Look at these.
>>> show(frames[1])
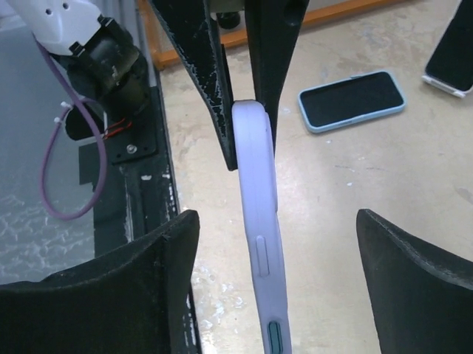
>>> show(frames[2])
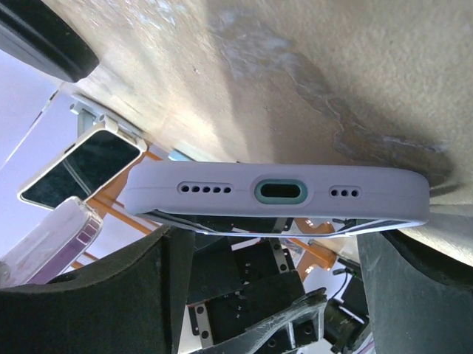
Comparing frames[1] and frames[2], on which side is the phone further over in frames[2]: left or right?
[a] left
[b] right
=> a
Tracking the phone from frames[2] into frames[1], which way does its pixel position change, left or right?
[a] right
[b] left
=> a
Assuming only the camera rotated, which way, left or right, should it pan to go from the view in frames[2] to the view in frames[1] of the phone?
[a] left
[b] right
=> a
